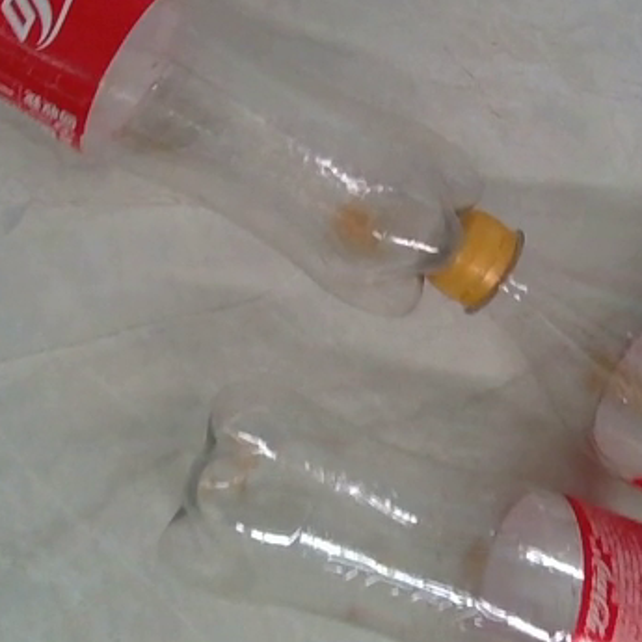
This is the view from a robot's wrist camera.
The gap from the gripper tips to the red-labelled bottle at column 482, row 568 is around 15.2 centimeters.
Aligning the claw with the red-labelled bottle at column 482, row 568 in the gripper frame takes 4.8 centimeters right and 11.7 centimeters down.
